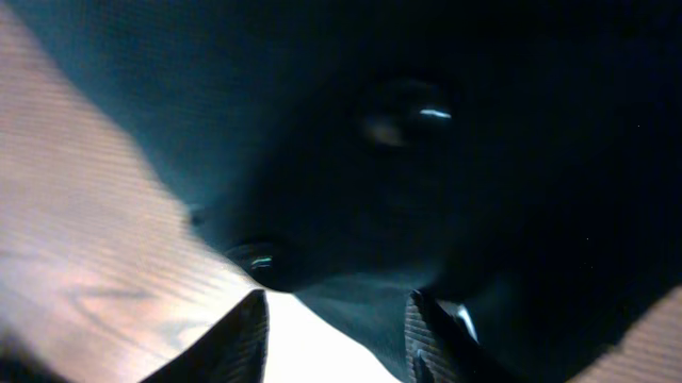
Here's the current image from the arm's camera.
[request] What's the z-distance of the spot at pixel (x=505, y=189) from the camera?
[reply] 116 millimetres
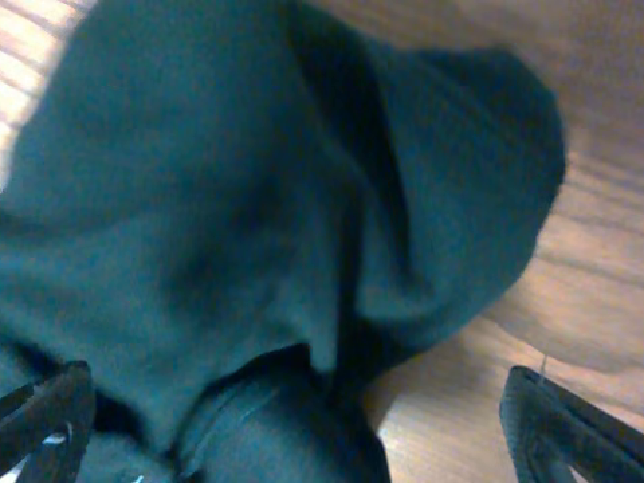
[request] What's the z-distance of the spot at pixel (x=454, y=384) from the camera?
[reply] 192 millimetres
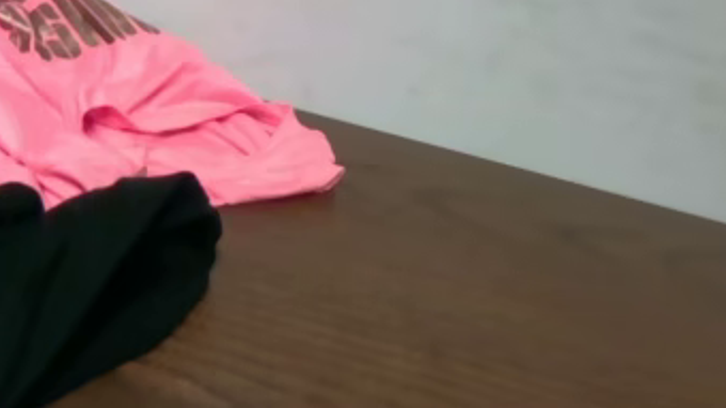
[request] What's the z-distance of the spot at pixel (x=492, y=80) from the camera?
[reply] 592 millimetres
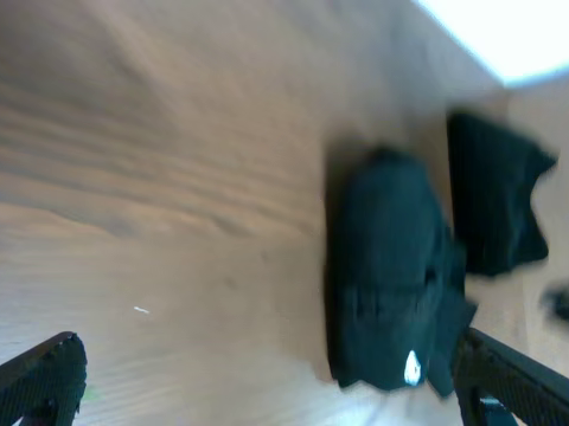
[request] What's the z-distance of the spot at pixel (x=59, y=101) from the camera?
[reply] 204 millimetres
